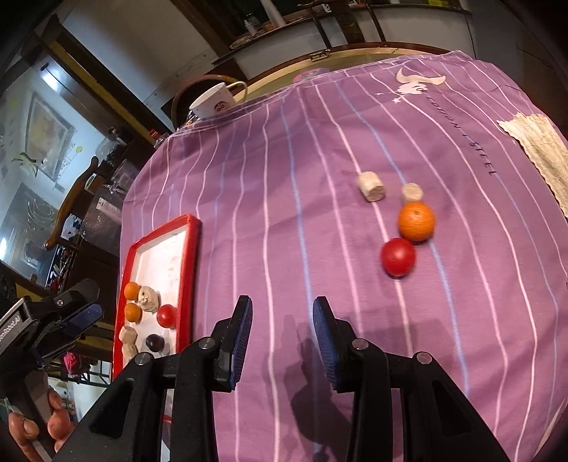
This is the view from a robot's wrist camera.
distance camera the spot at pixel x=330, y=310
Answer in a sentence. The estimated depth of the spot at pixel x=330, y=310 from the camera is 102 mm.
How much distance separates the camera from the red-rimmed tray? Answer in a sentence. Along the camera's viewing axis, the red-rimmed tray is 280 mm out.
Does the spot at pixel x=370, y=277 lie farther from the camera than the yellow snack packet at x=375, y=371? I'd need a view that shows the yellow snack packet, and this one doesn't.
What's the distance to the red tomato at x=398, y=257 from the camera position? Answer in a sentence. Along the camera's viewing axis, the red tomato at x=398, y=257 is 158 mm out.
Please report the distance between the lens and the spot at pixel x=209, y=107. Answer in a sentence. The camera's distance to the spot at pixel x=209, y=107 comes out to 394 mm.
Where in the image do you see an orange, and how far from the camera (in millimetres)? x=416, y=221, 157 mm
